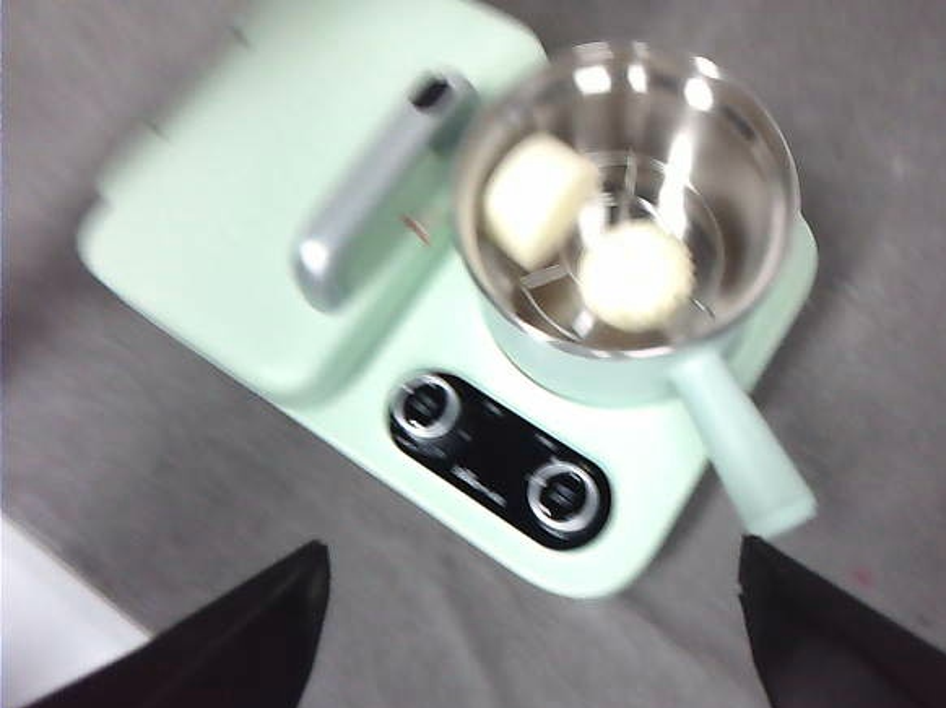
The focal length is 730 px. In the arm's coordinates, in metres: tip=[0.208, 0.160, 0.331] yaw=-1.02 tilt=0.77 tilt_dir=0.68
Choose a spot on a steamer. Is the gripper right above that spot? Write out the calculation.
Steamer: pixel (626, 203)
Going straight down, the gripper lands at: (596, 652)
Offset right in the picture ≈ 0.026 m
Offset up in the picture ≈ 0.215 m
Picture right, in the arm's axes = (cos(yaw), sin(yaw)) = (cos(-1.02), sin(-1.02)) = (0.523, -0.852)
Picture up, in the arm's axes = (-sin(yaw), cos(yaw)) = (0.852, 0.523)
Move = offset right × picture right + offset up × picture up = 0.026 × (0.523, -0.852) + 0.215 × (0.852, 0.523) = (0.197, 0.090) m
Target = tip + move = (0.208, 0.160) + (0.197, 0.090) = (0.405, 0.250) m
Length of the move = √(0.197² + 0.090²) = 0.217 m
Lined up (within 0.02 m)? 0.217 ≥ 0.02, so no
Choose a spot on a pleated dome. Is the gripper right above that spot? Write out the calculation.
Pleated dome: pixel (636, 275)
Going straight down, the gripper lands at: (596, 652)
Offset right in the picture ≈ 0.027 m
Offset up in the picture ≈ 0.159 m
Picture right, in the arm's axes = (cos(yaw), sin(yaw)) = (cos(-1.02), sin(-1.02)) = (0.523, -0.852)
Picture up, in the arm's axes = (-sin(yaw), cos(yaw)) = (0.852, 0.523)
Move = offset right × picture right + offset up × picture up = 0.027 × (0.523, -0.852) + 0.159 × (0.852, 0.523) = (0.150, 0.060) m
Target = tip + move = (0.208, 0.160) + (0.150, 0.060) = (0.358, 0.220) m
Length of the move = √(0.150² + 0.060²) = 0.162 m
Lined up (within 0.02 m)? 0.162 ≥ 0.02, so no
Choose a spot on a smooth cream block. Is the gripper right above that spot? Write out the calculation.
Smooth cream block: pixel (538, 197)
Going straight down, the gripper lands at: (596, 652)
Offset right in the picture ≈ -0.017 m
Offset up in the picture ≈ 0.197 m
Picture right, in the arm's axes = (cos(yaw), sin(yaw)) = (cos(-1.02), sin(-1.02)) = (0.523, -0.852)
Picture up, in the arm's axes = (-sin(yaw), cos(yaw)) = (0.852, 0.523)
Move = offset right × picture right + offset up × picture up = -0.017 × (0.523, -0.852) + 0.197 × (0.852, 0.523) = (0.159, 0.118) m
Target = tip + move = (0.208, 0.160) + (0.159, 0.118) = (0.367, 0.278) m
Length of the move = √(0.159² + 0.118²) = 0.198 m
Lined up (within 0.02 m)? 0.198 ≥ 0.02, so no
